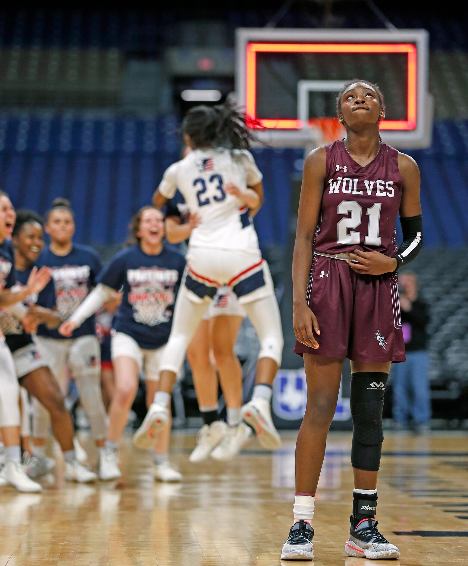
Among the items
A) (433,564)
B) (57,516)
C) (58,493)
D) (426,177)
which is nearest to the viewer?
(433,564)

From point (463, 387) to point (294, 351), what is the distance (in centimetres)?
1370

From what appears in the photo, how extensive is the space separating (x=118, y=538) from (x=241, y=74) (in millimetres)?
10405

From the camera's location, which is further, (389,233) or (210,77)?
(210,77)

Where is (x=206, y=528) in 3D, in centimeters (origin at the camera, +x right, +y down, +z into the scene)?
(-12, 109, 685)

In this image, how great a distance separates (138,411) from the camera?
62.7 ft

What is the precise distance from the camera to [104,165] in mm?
36750

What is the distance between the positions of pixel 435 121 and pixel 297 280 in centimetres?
3387

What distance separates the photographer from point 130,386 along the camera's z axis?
1049cm

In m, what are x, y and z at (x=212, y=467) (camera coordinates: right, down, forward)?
(-0.17, 1.42, 11.89)

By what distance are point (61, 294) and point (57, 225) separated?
519 mm

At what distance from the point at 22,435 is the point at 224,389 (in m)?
2.46

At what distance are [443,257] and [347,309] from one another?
23426 millimetres

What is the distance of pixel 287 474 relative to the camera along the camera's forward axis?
1080 cm

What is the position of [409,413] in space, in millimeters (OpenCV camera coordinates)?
(2199, 1631, 19359)

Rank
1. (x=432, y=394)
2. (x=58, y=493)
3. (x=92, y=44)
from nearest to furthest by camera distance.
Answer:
1. (x=58, y=493)
2. (x=432, y=394)
3. (x=92, y=44)

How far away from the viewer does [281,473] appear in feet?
35.7

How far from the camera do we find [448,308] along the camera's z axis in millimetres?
24625

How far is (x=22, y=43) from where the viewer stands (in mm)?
44000

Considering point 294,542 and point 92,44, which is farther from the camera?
point 92,44

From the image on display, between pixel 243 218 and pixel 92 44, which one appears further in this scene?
pixel 92 44

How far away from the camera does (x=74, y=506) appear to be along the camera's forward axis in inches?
319

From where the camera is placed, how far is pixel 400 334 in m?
6.04
